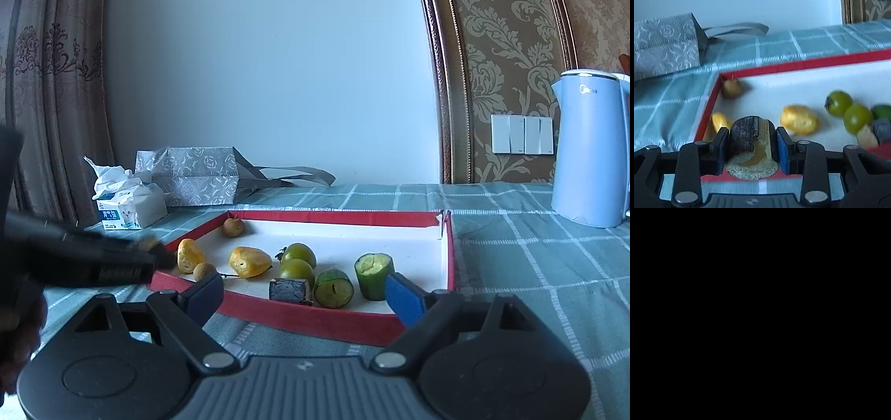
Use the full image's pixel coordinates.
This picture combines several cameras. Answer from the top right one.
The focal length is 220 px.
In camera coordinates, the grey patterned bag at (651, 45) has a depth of 425 millimeters.
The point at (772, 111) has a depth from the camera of 296 millimeters.
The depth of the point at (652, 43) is 424 millimeters.
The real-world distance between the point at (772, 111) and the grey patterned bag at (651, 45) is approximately 316 millimeters.
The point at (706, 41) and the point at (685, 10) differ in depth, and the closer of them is the point at (706, 41).
